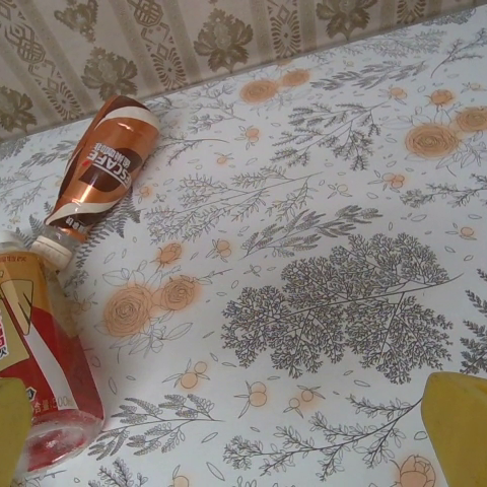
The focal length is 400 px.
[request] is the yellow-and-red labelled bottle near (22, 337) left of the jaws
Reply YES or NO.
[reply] YES.
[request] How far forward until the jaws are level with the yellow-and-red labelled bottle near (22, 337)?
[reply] For the fingertips to be even with the yellow-and-red labelled bottle near (22, 337), the arm must advance 4.8 inches.
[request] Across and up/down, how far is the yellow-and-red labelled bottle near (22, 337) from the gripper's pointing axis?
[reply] Aligning the claw with the yellow-and-red labelled bottle near (22, 337) in the gripper's own frame takes 4.7 inches to the left and 3.2 inches down.
